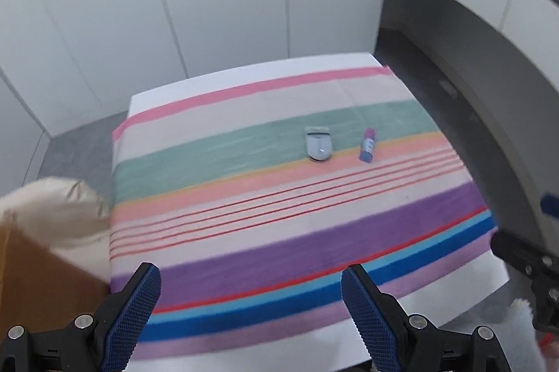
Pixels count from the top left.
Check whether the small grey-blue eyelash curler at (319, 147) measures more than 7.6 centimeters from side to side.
No

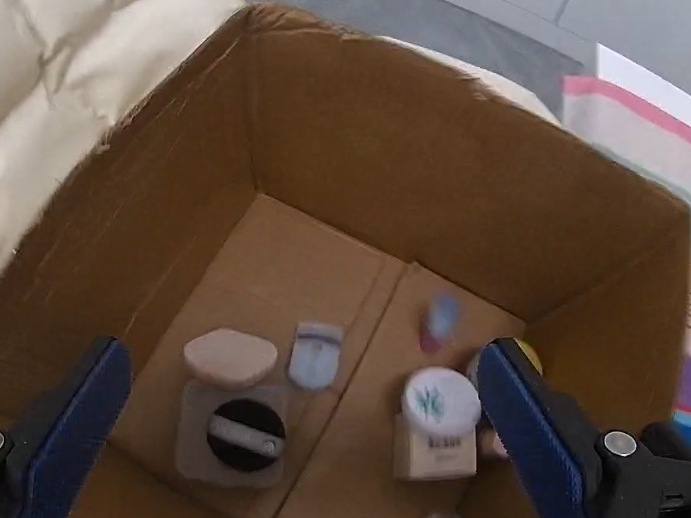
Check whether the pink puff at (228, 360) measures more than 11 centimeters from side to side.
No

